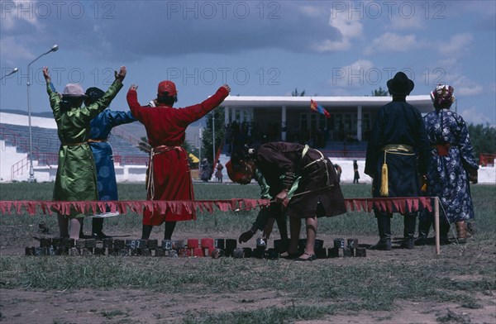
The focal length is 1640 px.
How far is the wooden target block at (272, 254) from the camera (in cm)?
1804.7
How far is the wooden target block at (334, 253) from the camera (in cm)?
1842.2
